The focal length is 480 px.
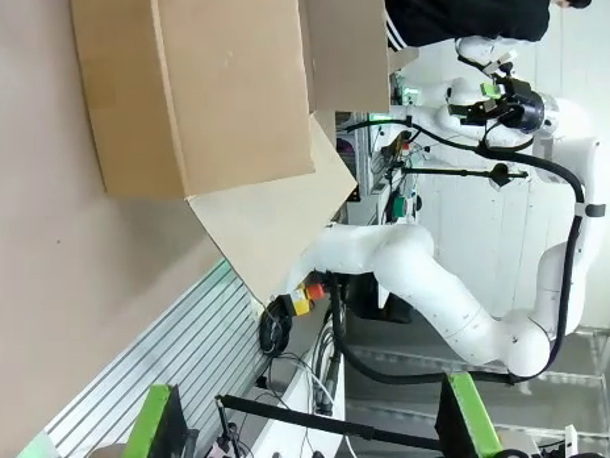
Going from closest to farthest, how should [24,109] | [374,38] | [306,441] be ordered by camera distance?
[24,109]
[374,38]
[306,441]

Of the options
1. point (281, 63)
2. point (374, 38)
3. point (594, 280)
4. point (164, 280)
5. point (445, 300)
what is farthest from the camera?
point (594, 280)

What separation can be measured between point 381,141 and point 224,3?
1.687 metres

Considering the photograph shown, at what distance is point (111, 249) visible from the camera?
476 mm

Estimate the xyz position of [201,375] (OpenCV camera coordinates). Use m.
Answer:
(-0.207, 0.296, 0.919)

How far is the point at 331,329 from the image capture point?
1372 millimetres

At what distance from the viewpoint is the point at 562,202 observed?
10.682ft

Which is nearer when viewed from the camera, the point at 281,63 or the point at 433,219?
the point at 281,63

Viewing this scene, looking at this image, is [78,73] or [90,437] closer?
[78,73]

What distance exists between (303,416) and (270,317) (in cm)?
44.2

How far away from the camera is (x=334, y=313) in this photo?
4.427 ft

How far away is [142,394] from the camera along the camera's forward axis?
745 mm

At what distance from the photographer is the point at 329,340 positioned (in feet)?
4.463

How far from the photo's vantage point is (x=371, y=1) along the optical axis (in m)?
0.727

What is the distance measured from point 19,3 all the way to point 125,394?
594 millimetres

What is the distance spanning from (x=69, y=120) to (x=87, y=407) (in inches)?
16.96

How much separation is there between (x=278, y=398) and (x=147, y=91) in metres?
0.933

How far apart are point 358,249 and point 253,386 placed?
43.9 centimetres

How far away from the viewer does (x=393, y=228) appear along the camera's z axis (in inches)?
40.95

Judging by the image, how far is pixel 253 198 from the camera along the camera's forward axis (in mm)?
511

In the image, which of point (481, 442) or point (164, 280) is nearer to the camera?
point (481, 442)

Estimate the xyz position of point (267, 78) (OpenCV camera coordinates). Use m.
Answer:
(-0.034, -0.141, 0.431)

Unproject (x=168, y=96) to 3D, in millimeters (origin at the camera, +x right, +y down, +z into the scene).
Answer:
(-113, -111, 379)
